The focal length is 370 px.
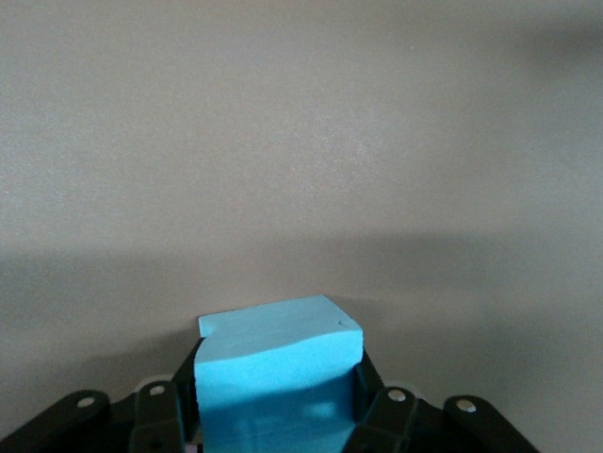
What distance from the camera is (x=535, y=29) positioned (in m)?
0.205

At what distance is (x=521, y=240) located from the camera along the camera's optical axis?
0.210 metres

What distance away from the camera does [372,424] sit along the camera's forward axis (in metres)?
0.094

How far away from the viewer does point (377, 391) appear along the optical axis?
0.387 feet

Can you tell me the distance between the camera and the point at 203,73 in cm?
16.7

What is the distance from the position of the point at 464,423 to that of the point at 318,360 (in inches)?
1.94

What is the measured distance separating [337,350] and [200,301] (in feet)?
0.244

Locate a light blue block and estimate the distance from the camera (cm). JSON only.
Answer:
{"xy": [279, 378], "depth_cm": 12.6}

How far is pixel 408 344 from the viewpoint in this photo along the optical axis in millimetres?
198

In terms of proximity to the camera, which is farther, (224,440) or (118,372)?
(118,372)

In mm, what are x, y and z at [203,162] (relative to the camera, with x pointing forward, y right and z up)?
(169, -47, 31)

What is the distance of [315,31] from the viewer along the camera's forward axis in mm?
177

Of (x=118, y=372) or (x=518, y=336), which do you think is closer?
(x=118, y=372)

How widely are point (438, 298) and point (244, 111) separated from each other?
0.463 ft

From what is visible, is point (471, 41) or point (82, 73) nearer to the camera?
point (82, 73)

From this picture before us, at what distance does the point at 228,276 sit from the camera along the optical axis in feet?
0.571

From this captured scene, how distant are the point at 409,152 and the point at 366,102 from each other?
0.034 m

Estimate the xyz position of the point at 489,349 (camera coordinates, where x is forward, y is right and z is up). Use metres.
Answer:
(0.209, 0.107, -0.069)
